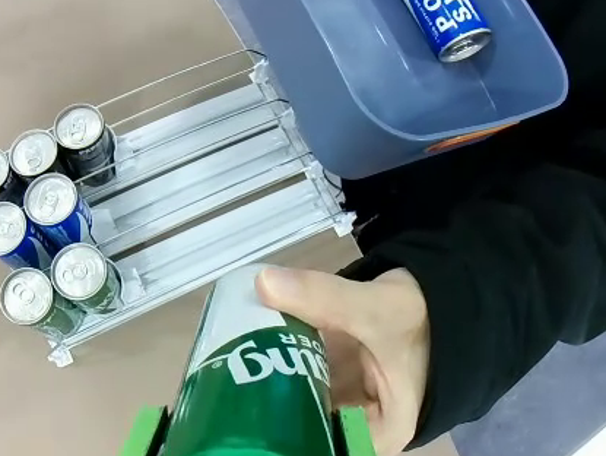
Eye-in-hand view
Question: does the green can at (x=238, y=393) sit closer to the lens than the dispenser at (x=199, y=167) does
(Y/N)
Answer: Y

Question: What's the distance from my viewpoint to point (x=105, y=155), in millimeters? A rough figure will do.
Answer: 530 mm

Question: In terms of depth, which comes first from the camera: point (x=367, y=398) or point (x=171, y=46)?
Answer: point (x=367, y=398)

